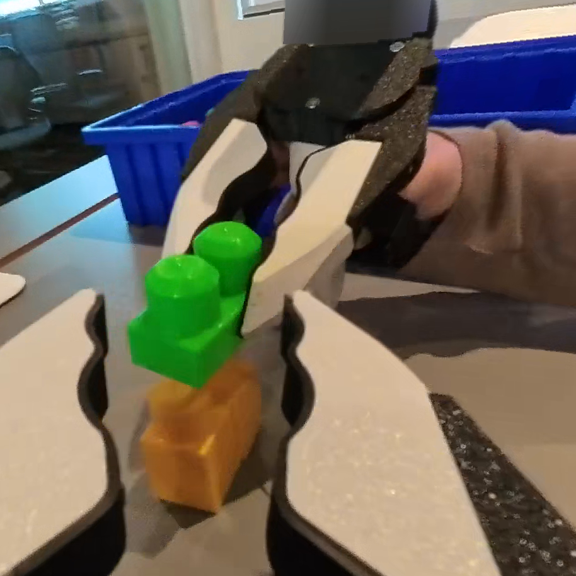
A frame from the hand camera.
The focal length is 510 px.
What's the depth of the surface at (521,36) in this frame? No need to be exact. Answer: 89 centimetres
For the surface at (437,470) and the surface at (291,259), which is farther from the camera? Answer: the surface at (291,259)
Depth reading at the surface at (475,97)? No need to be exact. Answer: 58 centimetres
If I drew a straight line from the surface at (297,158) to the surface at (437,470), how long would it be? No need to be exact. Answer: 19 centimetres
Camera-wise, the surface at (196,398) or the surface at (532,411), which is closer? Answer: the surface at (196,398)
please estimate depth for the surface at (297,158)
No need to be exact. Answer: 25 centimetres
